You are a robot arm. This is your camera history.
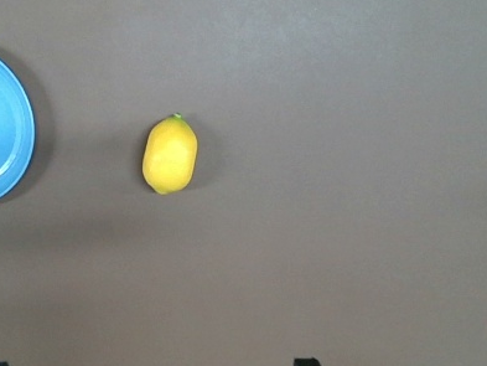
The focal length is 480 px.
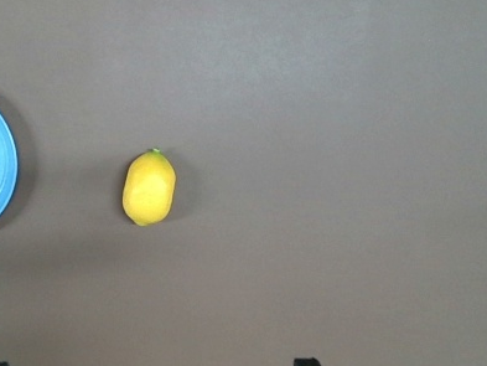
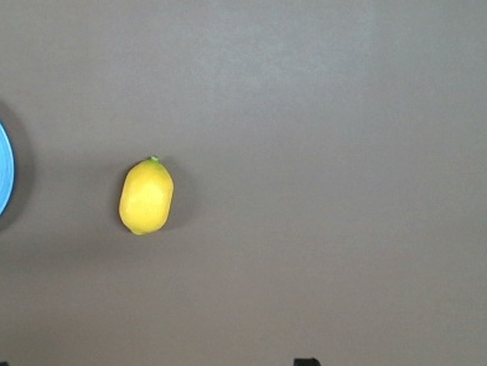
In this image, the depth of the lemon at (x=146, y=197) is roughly 52 cm.
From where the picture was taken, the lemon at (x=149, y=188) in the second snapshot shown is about 53 cm away.
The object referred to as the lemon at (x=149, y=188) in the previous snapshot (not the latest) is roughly 9 cm long.
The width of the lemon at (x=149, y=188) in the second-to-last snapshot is 6 cm.
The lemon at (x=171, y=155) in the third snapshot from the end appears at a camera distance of 51 cm.
